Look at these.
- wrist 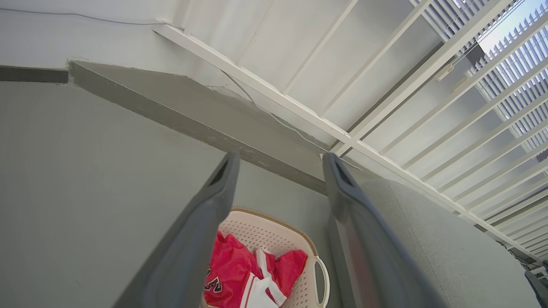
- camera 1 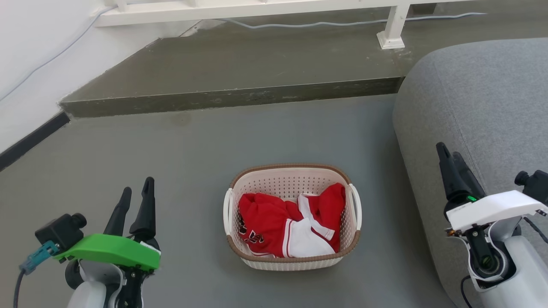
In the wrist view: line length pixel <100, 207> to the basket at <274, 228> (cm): 38
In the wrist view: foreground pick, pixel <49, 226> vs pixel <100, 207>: pixel <49, 226>
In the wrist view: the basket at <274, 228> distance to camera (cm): 50
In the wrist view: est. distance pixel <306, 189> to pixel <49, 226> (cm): 77
